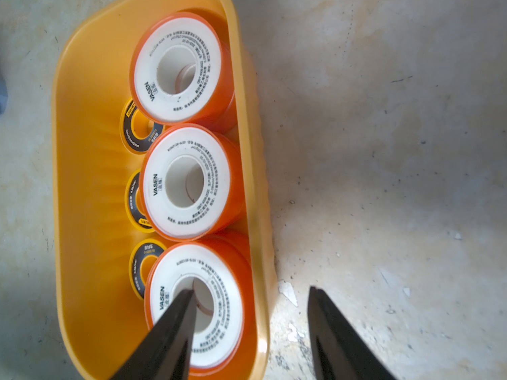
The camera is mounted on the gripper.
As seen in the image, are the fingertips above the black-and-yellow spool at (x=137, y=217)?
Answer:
Nope
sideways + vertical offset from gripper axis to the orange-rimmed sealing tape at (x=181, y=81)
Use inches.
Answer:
Left 1.8 inches and up 2.8 inches
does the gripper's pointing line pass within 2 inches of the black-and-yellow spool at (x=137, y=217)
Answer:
Nope
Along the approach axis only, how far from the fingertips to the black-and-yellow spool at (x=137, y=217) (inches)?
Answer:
Roughly 3.8 inches
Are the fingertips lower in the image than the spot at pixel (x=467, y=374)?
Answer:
Nope
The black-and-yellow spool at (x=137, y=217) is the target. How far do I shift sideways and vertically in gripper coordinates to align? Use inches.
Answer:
Left 3.7 inches and down 1.2 inches
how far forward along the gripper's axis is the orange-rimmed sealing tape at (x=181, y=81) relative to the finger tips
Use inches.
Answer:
Roughly 4.4 inches
